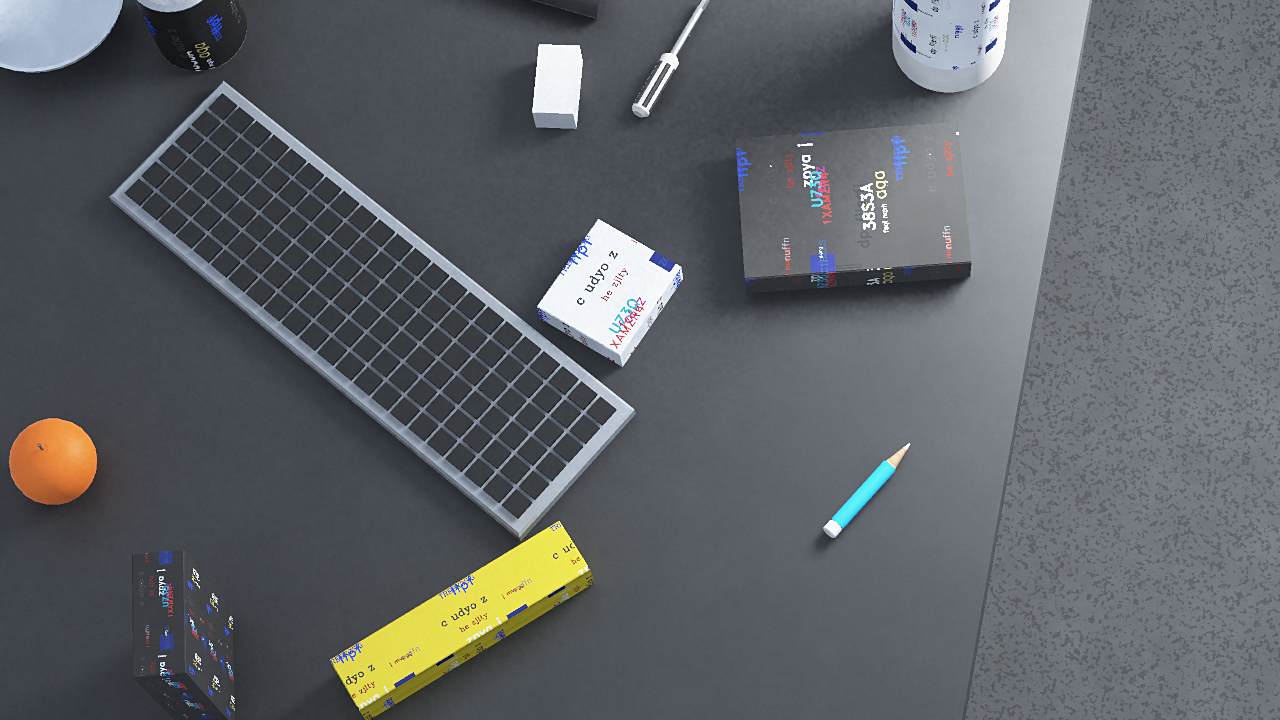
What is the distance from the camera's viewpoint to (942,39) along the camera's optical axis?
6.988ft

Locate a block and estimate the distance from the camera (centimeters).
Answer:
(557, 86), 220.9 centimeters

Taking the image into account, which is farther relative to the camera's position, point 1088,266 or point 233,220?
point 1088,266

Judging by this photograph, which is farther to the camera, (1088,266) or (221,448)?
(1088,266)

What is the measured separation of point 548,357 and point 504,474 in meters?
0.10

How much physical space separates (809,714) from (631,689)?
0.13 m

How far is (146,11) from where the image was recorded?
2.18 m

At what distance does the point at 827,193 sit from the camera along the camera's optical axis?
215.9 centimetres

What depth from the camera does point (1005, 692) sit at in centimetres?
276.7

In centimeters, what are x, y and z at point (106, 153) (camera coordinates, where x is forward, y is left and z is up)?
(224.8, 42.2, 16.4)

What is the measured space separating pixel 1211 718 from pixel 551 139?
3.157 feet

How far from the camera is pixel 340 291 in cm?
217.6

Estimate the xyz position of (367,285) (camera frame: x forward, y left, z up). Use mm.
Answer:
(2173, 209, 57)

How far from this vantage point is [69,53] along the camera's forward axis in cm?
227.2

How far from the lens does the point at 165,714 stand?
6.832 ft

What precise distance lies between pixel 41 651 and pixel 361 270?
374 mm

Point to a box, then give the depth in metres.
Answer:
[462, 621], 2.053 metres

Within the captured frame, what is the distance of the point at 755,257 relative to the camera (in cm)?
214.4
